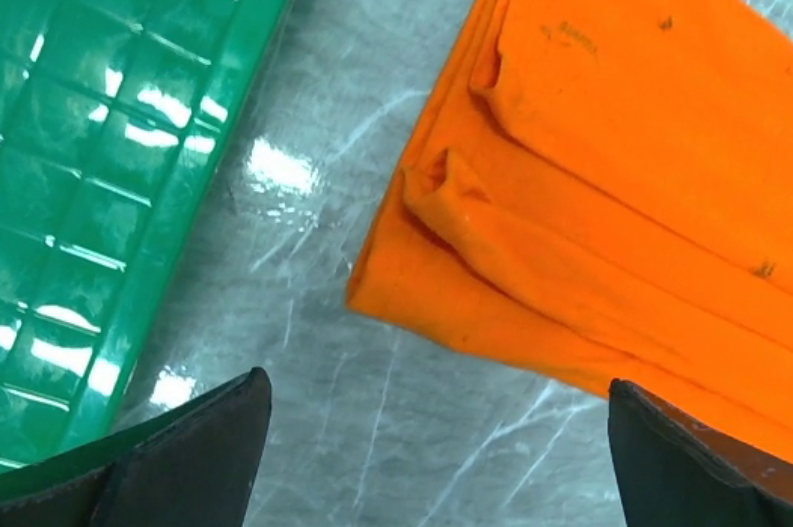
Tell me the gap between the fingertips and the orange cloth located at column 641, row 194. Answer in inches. about 7.1 in
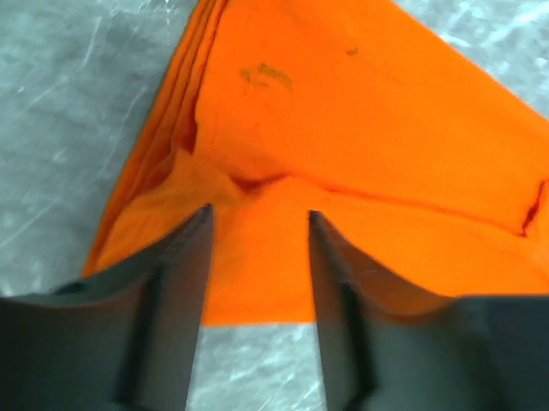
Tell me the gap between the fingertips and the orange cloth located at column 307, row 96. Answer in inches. about 3.3 in
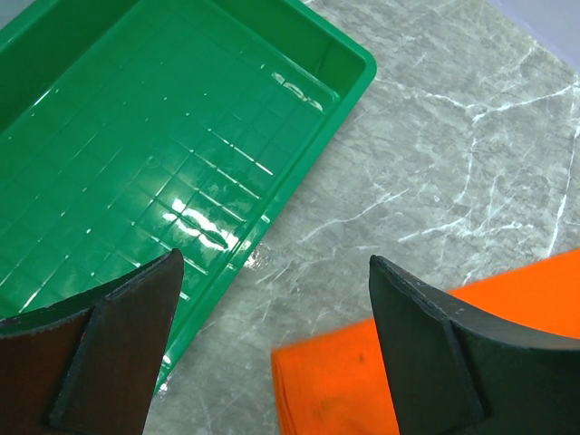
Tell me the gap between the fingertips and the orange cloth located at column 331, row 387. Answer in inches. about 8.6 in
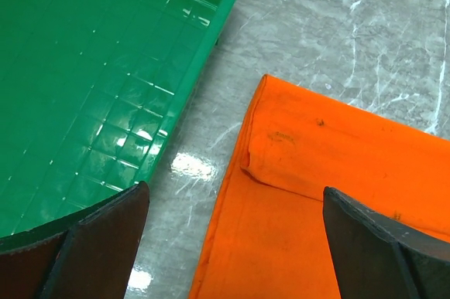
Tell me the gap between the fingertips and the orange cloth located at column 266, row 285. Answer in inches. about 7.6 in
